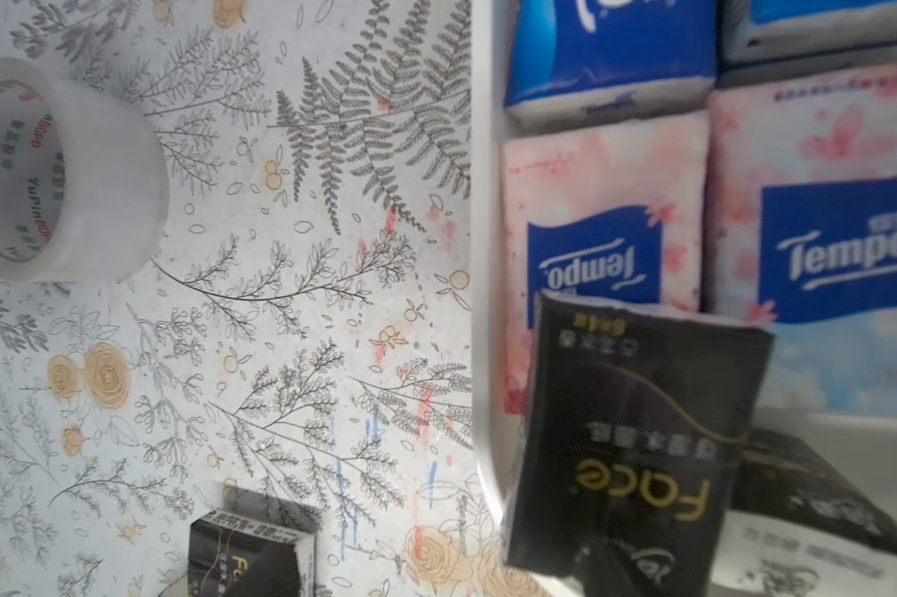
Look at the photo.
* **alignment offset from the tool axis to the tilted black packet seen at x=636, y=445:** 4.0cm to the right, then 2.7cm up
* **TCP to the tilted black packet seen at x=636, y=445 along tool axis:** 0.6cm
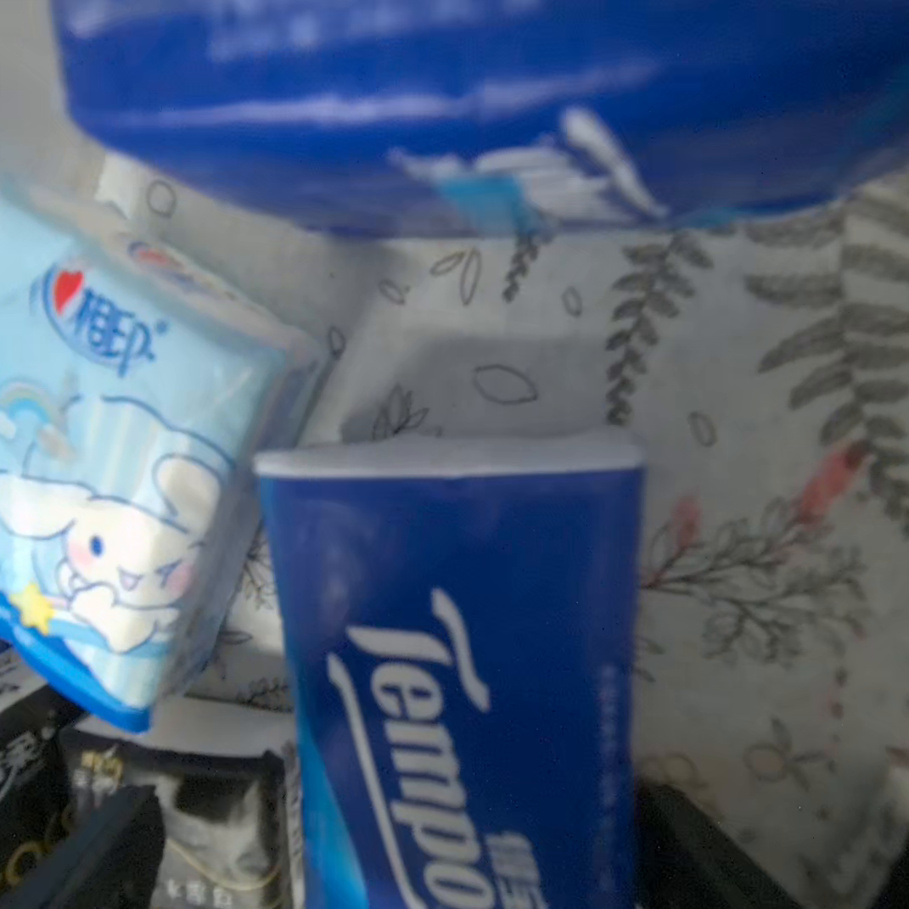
* **alignment offset from the tool axis to the dark-blue packet seen at x=462, y=690:** 0.8cm to the right, then 3.5cm up
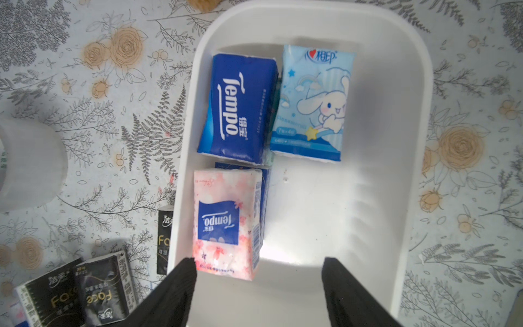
* **alignment offset from the tool axis to the light blue packet seen at x=311, y=105:** 3.5cm to the right, then 6.5cm up
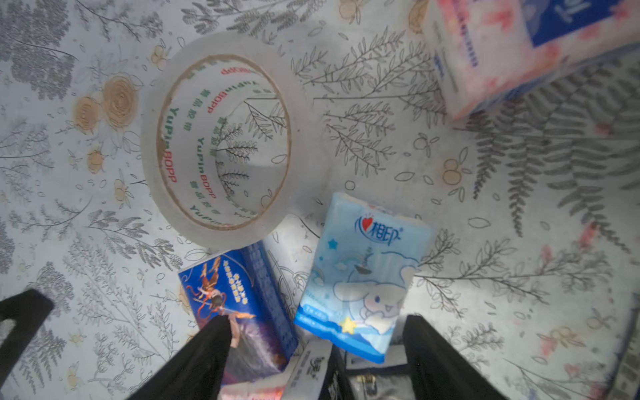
* **alignment offset from the tool axis to the light blue packet seen at x=364, y=276:** 2.2cm to the right, then 0.7cm up
